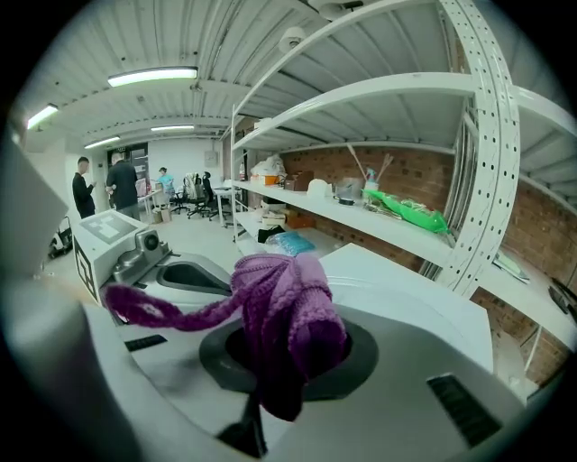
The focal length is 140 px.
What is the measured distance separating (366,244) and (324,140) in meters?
0.952

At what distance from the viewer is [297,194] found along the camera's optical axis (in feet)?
2.073

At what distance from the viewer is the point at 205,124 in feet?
9.857

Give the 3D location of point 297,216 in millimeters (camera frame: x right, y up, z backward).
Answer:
(69, 191, -1559)

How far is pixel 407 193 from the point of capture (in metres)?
0.716

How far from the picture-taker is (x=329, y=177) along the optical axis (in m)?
1.208

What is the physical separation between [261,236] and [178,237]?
7.359ft

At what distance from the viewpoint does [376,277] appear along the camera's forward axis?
0.186 meters

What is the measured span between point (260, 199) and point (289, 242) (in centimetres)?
174.8

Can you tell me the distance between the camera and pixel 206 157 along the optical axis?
173.43 inches

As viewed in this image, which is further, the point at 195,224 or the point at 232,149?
the point at 195,224

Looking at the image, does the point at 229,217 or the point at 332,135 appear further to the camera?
the point at 229,217

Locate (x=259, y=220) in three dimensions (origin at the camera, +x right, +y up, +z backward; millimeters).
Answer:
(-349, 132, -1462)

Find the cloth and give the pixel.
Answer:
(290, 311)

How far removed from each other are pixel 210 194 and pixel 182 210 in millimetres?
1806

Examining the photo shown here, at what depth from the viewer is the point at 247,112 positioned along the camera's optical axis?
3.904 feet

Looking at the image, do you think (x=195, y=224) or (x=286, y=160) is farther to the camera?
(x=195, y=224)

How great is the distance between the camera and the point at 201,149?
420.7 cm
